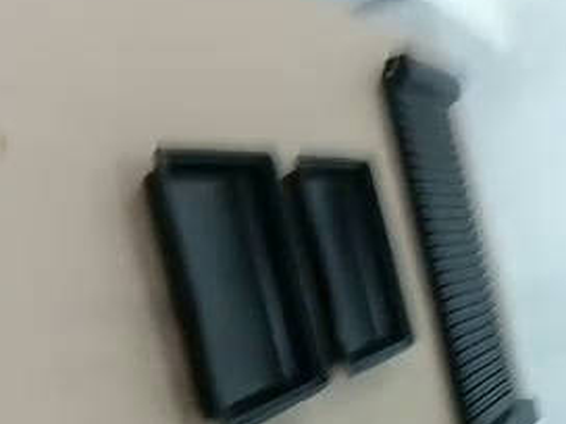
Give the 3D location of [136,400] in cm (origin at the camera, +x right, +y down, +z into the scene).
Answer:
(-9.1, 11.2, 44.3)

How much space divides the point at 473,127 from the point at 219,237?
1.653m

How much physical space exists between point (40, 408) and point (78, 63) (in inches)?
8.83

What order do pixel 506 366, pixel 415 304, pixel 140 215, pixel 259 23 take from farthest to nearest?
1. pixel 506 366
2. pixel 415 304
3. pixel 259 23
4. pixel 140 215

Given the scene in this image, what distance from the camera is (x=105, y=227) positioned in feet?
1.521

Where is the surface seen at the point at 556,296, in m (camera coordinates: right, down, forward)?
(0.737, 0.219, 1.927)

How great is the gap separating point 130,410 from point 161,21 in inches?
11.55

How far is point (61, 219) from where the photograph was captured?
1.431ft

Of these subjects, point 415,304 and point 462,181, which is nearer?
point 415,304

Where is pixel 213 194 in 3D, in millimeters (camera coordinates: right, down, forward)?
(-52, -14, 562)

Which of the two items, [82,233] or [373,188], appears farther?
[373,188]

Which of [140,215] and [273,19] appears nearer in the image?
[140,215]

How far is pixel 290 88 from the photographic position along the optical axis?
0.704m

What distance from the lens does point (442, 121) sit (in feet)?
3.123

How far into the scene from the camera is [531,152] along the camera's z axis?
1.990 meters

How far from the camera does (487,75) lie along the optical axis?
206.3 cm

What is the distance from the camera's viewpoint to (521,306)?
1980 millimetres

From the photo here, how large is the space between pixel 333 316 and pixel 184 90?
223mm

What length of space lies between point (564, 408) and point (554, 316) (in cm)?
25.5

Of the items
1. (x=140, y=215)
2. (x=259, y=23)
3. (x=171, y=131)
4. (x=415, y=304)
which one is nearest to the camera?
(x=140, y=215)

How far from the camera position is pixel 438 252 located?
2.758 feet

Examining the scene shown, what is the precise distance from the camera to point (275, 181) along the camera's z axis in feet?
1.915

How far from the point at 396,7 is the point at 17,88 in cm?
106.7
